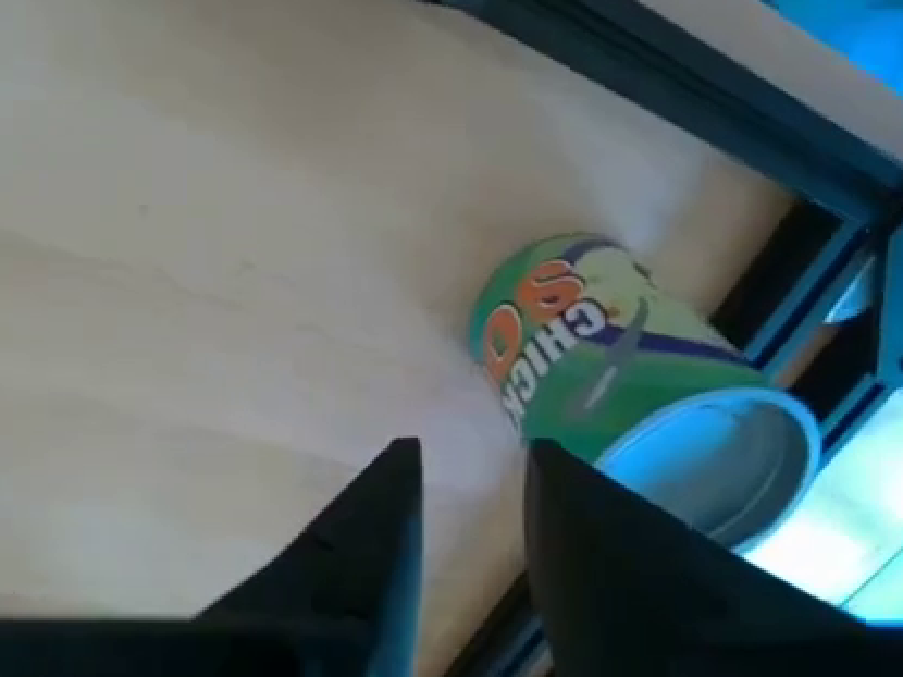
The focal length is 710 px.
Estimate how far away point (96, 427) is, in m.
0.224
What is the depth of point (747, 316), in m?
0.240
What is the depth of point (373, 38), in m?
0.176
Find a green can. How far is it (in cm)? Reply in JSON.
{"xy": [625, 375], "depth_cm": 16.5}
